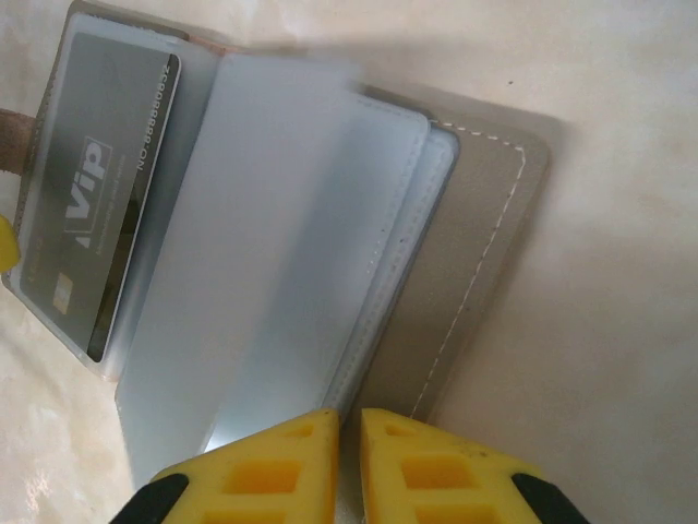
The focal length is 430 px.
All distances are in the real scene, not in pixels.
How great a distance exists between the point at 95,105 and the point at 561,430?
0.143 meters

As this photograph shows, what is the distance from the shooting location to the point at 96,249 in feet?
0.395

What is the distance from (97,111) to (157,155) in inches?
1.19

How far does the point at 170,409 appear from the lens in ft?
0.336

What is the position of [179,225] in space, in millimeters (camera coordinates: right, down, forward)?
(-41, -10, 103)

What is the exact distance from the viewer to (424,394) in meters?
0.087

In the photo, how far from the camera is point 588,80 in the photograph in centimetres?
7.7

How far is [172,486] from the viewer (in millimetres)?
61

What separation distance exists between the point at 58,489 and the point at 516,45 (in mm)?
193

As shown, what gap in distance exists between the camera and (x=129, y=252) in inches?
4.50

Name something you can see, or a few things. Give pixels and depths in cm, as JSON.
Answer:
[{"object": "opened card holder", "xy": [485, 240], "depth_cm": 8.2}]

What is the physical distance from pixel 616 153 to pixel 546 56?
0.022 meters

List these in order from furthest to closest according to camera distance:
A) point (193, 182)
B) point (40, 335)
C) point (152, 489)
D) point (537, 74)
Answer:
point (40, 335), point (193, 182), point (537, 74), point (152, 489)

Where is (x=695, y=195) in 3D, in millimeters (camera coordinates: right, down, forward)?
(57, -12, 70)

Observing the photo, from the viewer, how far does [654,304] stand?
73 millimetres

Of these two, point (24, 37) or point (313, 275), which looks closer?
point (313, 275)

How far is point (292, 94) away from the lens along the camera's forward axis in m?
0.087

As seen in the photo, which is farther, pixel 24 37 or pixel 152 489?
pixel 24 37
